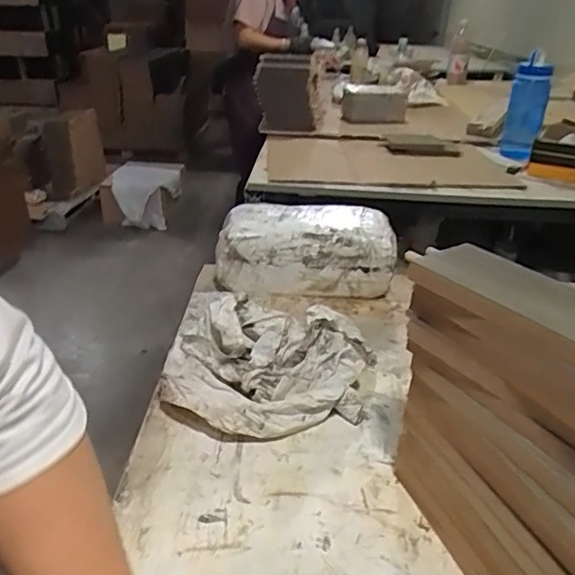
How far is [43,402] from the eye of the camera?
0.316 m

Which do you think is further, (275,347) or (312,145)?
(312,145)

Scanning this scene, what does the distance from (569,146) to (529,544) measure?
1.291 meters

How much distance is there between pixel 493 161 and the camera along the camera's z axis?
1723mm

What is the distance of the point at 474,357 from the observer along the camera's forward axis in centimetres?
37.9

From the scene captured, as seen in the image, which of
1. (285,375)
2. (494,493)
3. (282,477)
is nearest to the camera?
(494,493)

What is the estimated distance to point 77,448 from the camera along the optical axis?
1.115 feet

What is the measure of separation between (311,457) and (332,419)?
6.1cm

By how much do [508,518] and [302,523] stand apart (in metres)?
0.167

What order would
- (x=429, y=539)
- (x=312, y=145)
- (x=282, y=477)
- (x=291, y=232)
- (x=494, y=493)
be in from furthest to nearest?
1. (x=312, y=145)
2. (x=291, y=232)
3. (x=282, y=477)
4. (x=429, y=539)
5. (x=494, y=493)

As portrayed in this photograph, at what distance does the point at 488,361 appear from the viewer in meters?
0.369

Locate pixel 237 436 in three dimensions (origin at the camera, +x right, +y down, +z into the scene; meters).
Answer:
(-0.049, 0.145, 0.544)

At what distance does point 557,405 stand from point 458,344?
0.081 metres

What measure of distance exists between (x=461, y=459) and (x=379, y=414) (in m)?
0.185

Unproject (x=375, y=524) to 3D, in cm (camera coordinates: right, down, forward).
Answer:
(7.3, 19.6, 46.2)

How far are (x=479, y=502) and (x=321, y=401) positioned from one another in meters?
0.191

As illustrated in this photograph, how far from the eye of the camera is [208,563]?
0.424 meters

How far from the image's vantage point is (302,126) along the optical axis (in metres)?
2.166

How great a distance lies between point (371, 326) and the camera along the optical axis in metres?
0.770

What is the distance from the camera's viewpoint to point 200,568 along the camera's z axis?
0.419 meters

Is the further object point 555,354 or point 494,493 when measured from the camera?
point 494,493

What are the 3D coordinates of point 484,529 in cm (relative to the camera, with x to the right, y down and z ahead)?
(13.9, 17.2, 39.5)

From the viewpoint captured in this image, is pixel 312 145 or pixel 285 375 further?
pixel 312 145
